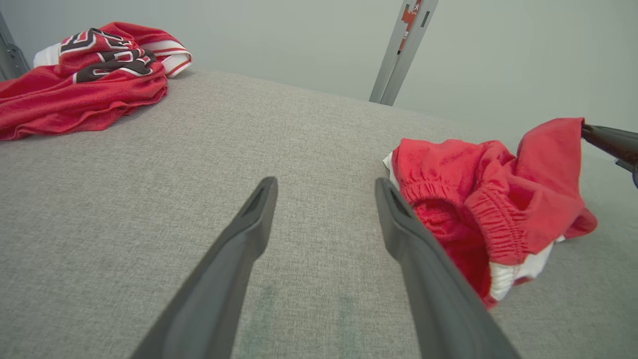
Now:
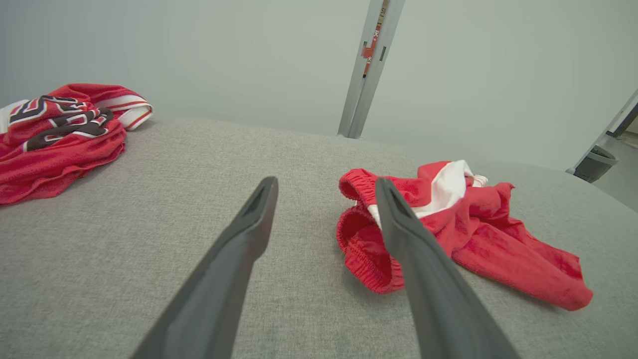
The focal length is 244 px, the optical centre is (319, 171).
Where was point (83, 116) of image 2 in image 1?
[130, 54]
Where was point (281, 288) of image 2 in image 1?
[324, 231]
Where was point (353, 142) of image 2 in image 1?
[389, 108]
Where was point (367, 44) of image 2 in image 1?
[409, 7]
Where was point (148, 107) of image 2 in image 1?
[188, 56]
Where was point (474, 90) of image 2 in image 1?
[519, 67]
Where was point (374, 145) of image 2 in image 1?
[411, 113]
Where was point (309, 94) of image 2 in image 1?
[343, 60]
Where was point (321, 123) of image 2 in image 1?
[352, 92]
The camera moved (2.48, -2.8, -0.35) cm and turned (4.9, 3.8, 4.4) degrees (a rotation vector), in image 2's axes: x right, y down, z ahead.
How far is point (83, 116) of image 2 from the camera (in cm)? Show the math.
Match in image 1: (130, 54)
Lens distortion: too large to triangulate
Depth by eye ≈ 23.9 cm
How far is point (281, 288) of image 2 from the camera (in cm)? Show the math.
Match in image 1: (324, 231)
Lens distortion: small
Without the rotation = (324, 231) rotated by (-4.9, -3.8, -4.4) degrees = (313, 254)
Shift in y = 254 - 288 = -34 px
Pixels from centre = 254 - 171 = 83 px
Depth = (focal length × move down - pixels from centre × move ahead) / shift = (244 × (-2.8) - 83 × (-0.35)) / (-34) = (-683.2 - (-29.05)) / (-34) = -654.15 / (-34) = 19.2 cm
